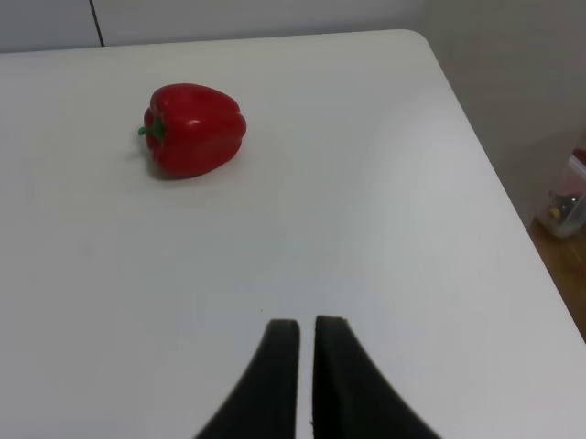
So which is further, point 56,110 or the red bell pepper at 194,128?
I think point 56,110.
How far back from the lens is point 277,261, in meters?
0.467 m or so.
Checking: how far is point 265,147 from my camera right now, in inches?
The camera is 21.9 in from point 265,147.
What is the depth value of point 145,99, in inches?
Approximately 23.5 in.
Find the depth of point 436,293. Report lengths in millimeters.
Maybe 449 mm.
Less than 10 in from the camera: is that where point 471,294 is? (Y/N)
N
